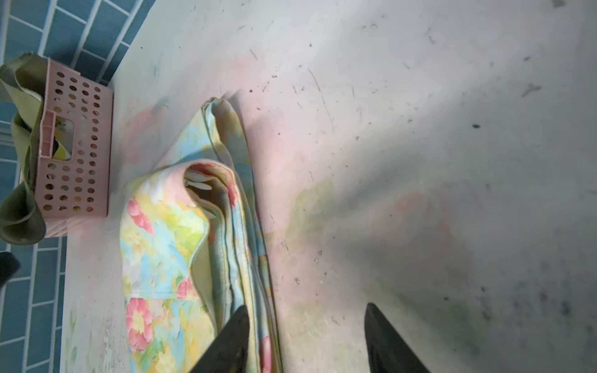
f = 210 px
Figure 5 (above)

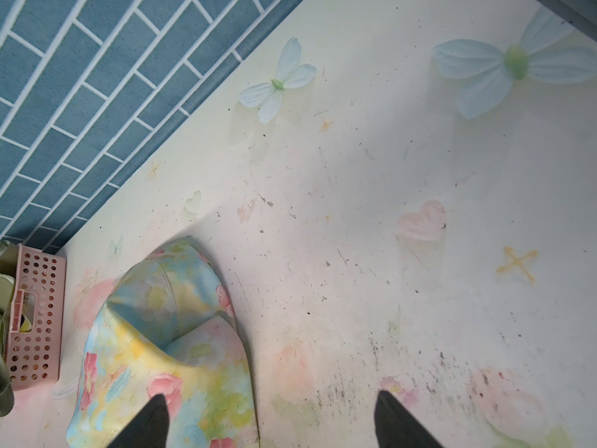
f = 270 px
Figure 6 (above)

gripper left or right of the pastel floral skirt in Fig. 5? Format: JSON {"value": "right"}
